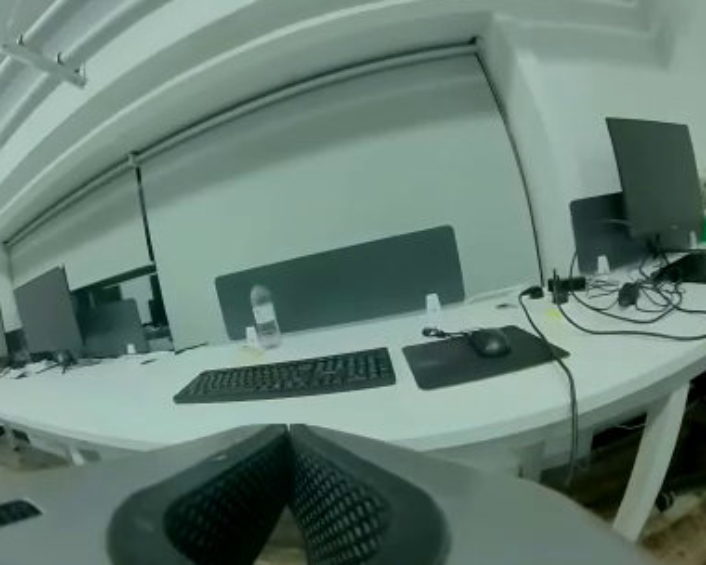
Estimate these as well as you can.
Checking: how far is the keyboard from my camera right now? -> 54.5 cm.
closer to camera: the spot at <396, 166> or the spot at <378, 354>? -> The spot at <378, 354>.
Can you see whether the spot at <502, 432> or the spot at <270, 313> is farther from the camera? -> The spot at <270, 313>.
